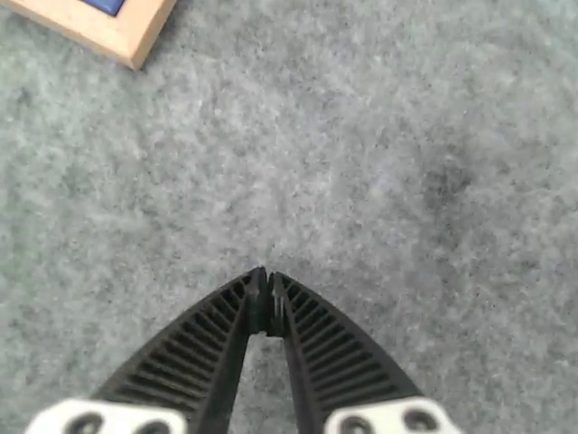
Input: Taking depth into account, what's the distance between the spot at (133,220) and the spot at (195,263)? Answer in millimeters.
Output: approx 24 millimeters
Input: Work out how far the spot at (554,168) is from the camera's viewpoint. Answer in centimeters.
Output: Looks like 15.6 centimeters.
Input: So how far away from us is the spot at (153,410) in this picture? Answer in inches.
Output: It's roughly 2.9 inches from the lens.
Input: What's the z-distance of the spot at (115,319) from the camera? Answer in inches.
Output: I'd say 5.0 inches.
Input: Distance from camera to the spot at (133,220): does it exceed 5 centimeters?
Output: Yep
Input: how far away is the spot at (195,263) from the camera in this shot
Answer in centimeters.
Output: Approximately 13.1 centimeters.
